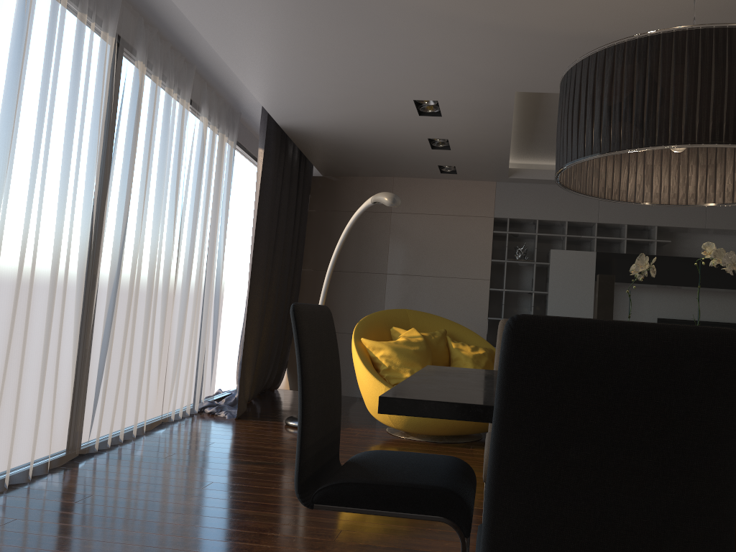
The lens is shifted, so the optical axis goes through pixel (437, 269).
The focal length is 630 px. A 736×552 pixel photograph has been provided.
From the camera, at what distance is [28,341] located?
10.2 ft

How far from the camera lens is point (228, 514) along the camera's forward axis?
2847 millimetres

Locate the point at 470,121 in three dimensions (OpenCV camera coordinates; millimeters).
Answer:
(260, -1167, 4967)

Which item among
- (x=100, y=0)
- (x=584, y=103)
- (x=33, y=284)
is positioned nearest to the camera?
(x=584, y=103)

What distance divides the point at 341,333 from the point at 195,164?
3.07 metres

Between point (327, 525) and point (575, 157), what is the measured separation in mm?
1968

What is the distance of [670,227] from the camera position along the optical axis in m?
6.89

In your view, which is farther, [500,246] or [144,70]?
[500,246]

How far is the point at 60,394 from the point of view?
3366 millimetres

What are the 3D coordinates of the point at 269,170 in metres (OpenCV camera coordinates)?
(-1.50, -0.89, 5.67)

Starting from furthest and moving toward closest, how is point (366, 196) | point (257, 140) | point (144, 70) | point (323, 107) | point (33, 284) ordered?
point (366, 196) → point (257, 140) → point (323, 107) → point (144, 70) → point (33, 284)

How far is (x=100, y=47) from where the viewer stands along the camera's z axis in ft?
11.4

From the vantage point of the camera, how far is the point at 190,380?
5128 mm

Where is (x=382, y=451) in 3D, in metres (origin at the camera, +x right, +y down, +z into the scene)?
(-0.19, 0.61, 2.14)

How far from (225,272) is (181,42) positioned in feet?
7.19

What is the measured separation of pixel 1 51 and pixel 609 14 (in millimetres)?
2798

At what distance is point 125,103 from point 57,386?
5.62 feet

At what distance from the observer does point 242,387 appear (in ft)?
17.4

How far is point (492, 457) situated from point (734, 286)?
6.47 meters

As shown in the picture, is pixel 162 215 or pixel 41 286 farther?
pixel 162 215

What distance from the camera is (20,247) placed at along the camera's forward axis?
2910 mm

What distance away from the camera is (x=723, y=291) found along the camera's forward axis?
23.2 ft

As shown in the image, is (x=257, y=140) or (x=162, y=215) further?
(x=257, y=140)
